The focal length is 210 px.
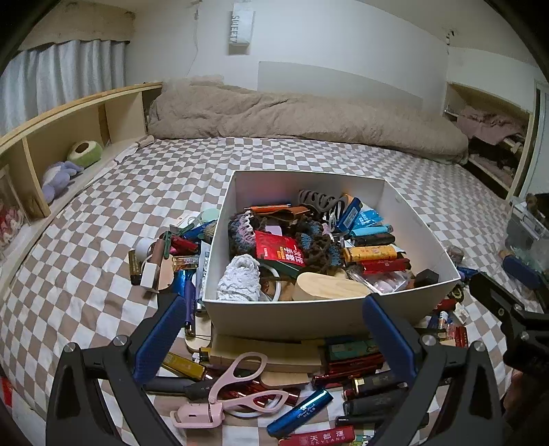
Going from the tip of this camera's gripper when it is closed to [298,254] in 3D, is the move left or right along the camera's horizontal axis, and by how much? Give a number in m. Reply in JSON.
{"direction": "right", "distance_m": 0.034}

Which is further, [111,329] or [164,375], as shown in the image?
[111,329]

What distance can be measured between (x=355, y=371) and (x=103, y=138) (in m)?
1.330

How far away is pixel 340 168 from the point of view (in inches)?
26.70

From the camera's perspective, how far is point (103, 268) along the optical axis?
0.285 meters

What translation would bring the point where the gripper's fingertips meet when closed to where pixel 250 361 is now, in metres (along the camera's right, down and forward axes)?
(-0.022, 0.097, 0.061)

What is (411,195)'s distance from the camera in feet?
1.898

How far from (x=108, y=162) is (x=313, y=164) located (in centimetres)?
77.1

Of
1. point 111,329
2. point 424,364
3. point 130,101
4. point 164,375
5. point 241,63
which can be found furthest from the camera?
point 241,63

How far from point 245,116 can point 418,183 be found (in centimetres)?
81.7

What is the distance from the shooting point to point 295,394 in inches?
7.34

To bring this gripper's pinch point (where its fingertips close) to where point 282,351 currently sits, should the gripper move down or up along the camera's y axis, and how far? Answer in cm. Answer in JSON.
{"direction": "down", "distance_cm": 9.6}

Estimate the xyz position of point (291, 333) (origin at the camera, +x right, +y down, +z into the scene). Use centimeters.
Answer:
(2.1, 10.9, 21.5)

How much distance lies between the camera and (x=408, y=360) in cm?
5.7

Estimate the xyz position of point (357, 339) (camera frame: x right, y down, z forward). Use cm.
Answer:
(11.0, 13.5, 23.3)

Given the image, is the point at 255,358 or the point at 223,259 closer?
the point at 255,358

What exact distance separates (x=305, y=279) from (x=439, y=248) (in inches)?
8.11

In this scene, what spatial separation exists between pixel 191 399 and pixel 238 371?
64mm

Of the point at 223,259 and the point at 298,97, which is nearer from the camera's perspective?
the point at 223,259

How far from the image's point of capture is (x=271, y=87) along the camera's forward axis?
1020 millimetres

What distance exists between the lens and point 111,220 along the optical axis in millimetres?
388

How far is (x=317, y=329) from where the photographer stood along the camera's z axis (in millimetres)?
214

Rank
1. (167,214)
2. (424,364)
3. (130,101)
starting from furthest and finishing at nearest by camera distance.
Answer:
(130,101)
(167,214)
(424,364)

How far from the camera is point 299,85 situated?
1014 mm

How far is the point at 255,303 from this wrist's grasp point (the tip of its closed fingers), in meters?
0.046

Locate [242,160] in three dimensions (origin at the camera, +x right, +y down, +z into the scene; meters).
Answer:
(-0.102, -0.253, 0.680)

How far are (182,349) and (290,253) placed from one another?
0.620ft
